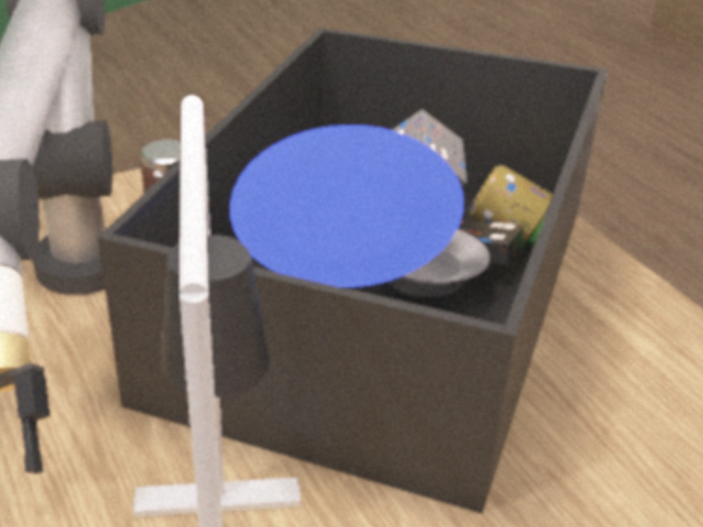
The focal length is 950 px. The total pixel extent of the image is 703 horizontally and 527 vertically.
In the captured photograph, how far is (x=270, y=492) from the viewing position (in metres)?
0.909

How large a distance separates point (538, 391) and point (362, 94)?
1.762 ft

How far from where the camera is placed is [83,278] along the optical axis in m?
1.165

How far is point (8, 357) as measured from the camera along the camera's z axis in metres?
0.770

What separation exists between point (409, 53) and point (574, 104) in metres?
0.233

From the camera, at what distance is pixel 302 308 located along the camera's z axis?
0.854 metres

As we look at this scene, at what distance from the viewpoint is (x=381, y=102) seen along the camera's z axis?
1385 mm

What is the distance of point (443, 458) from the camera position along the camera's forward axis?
2.932ft

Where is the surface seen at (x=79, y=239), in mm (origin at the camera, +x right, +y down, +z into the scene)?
(-338, -31, 1163)

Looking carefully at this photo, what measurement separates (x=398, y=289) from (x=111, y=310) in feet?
1.253

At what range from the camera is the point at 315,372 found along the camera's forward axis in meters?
0.890

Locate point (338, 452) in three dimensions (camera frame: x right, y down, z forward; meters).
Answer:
(-0.013, 0.189, 0.938)

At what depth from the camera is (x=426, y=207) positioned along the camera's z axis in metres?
1.039

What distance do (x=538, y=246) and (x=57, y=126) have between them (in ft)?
1.888
